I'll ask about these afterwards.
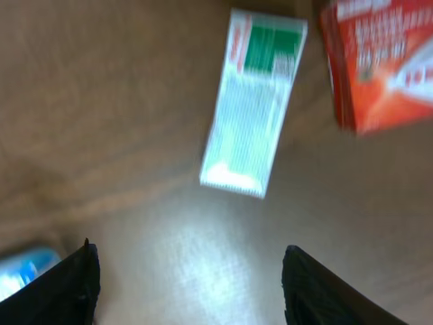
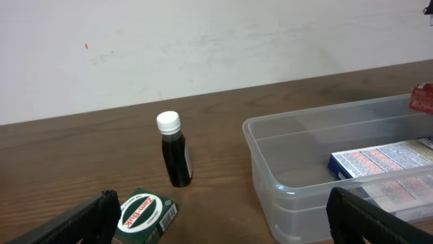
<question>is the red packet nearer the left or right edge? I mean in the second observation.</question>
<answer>right</answer>
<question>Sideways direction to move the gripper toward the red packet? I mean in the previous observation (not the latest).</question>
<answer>right</answer>
